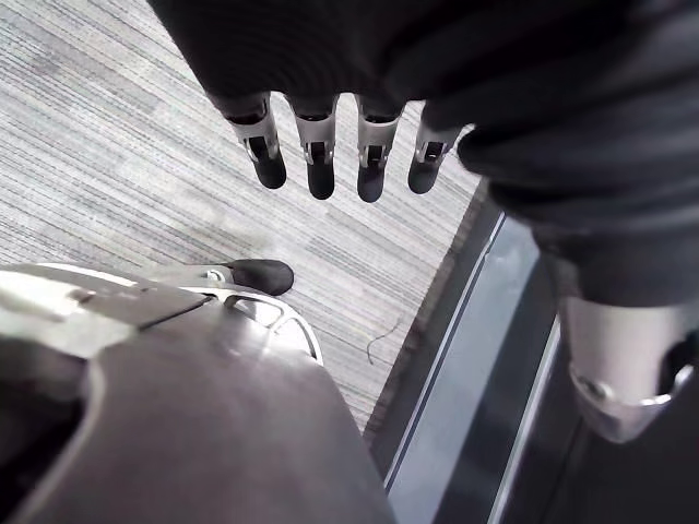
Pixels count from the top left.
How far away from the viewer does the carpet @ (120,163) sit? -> 50.5 centimetres
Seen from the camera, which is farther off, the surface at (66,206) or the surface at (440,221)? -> the surface at (440,221)
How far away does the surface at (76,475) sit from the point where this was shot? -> 6.8 centimetres
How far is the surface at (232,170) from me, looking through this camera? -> 55.4 centimetres
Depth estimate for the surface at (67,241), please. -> 48.5 centimetres
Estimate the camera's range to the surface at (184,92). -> 52.9 centimetres
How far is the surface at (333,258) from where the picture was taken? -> 60.9 centimetres
